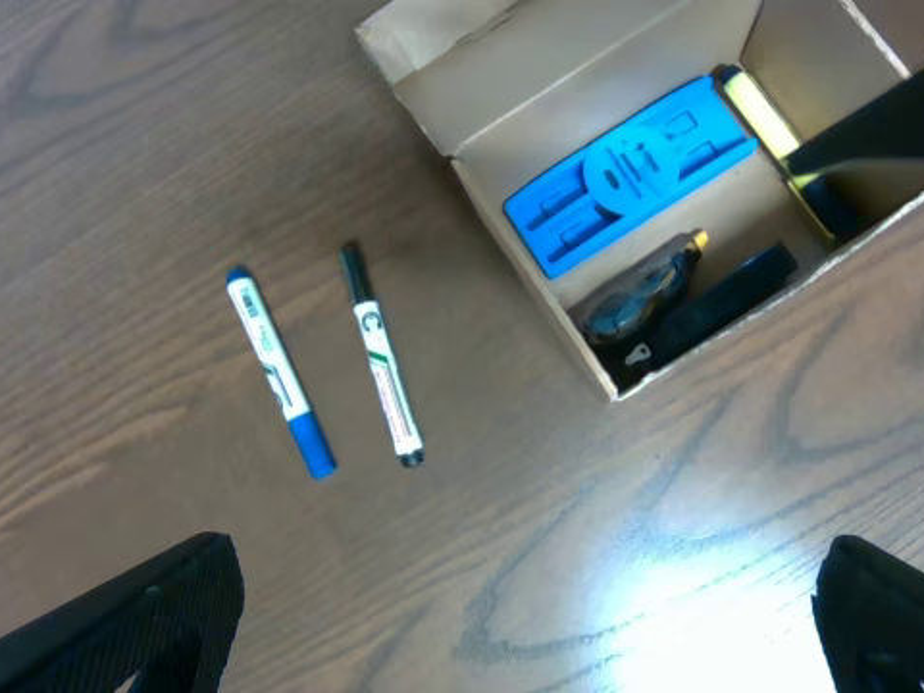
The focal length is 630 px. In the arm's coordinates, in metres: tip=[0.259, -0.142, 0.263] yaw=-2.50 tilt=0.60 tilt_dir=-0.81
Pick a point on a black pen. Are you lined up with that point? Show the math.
Black pen: pixel (384, 364)
Spot straight below the gripper: (559, 472)
Gap right in the image ≈ -0.102 m
Gap up in the image ≈ 0.061 m
Image right, in the arm's axes = (cos(yaw), sin(yaw)) = (cos(-2.50), sin(-2.50)) = (-0.801, -0.598)
Image up, in the arm's axes = (-sin(yaw), cos(yaw)) = (0.598, -0.801)
Move = gap right × image right + gap up × image up = -0.102 × (-0.801, -0.598) + 0.061 × (0.598, -0.801) = (0.118, 0.012) m
New position = tip + move = (0.259, -0.142) + (0.118, 0.012) = (0.377, -0.130) m
Distance to move = √(0.118² + 0.012²) = 0.119 m
Lined up (within 0.02 m)? 0.119 ≥ 0.02, so no
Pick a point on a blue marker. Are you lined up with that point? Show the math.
Blue marker: pixel (241, 287)
Spot straight below the gripper: (559, 472)
Gap right in the image ≈ -0.192 m
Gap up in the image ≈ 0.109 m
Image right, in the arm's axes = (cos(yaw), sin(yaw)) = (cos(-2.50), sin(-2.50)) = (-0.801, -0.598)
Image up, in the arm's axes = (-sin(yaw), cos(yaw)) = (0.598, -0.801)
Move = gap right × image right + gap up × image up = -0.192 × (-0.801, -0.598) + 0.109 × (0.598, -0.801) = (0.219, 0.028) m
New position = tip + move = (0.259, -0.142) + (0.219, 0.028) = (0.478, -0.114) m
Distance to move = √(0.219² + 0.028²) = 0.221 m
Lined up (within 0.02 m)? 0.221 ≥ 0.02, so no
